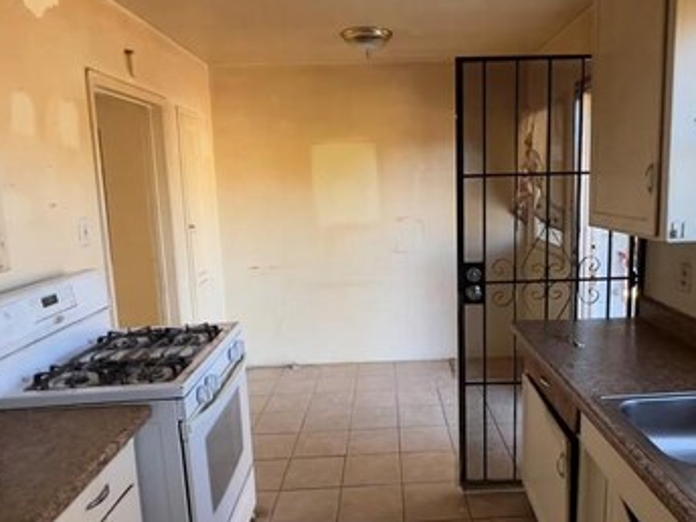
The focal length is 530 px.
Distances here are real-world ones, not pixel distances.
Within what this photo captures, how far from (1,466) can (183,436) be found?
46 cm

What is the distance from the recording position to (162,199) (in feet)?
11.3

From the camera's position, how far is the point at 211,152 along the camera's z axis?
4280mm

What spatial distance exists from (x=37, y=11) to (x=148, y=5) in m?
0.69

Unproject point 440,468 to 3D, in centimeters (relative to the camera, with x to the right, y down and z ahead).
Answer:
(50, 111, 282)

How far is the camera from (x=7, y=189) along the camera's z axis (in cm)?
204

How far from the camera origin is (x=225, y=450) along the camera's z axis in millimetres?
2071

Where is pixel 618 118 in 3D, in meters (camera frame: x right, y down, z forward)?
(0.95, -0.50, 1.77)

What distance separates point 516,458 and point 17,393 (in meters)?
2.24

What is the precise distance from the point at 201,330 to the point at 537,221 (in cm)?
263

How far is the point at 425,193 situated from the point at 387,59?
105 centimetres

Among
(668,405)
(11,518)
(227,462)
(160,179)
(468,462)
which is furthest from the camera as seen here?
(160,179)

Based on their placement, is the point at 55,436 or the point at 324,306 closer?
the point at 55,436

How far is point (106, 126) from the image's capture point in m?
3.51

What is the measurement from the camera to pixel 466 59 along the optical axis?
7.23ft

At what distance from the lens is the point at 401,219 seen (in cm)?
428

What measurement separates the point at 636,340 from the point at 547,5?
1.81m

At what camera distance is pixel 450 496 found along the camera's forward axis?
2.56 m

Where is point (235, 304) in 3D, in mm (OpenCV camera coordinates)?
(-890, 354, 4516)

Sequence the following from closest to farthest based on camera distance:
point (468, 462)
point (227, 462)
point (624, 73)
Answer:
point (624, 73)
point (227, 462)
point (468, 462)

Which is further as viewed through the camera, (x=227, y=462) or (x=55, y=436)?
(x=227, y=462)

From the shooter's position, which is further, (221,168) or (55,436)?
(221,168)

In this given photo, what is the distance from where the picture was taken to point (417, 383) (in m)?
4.00
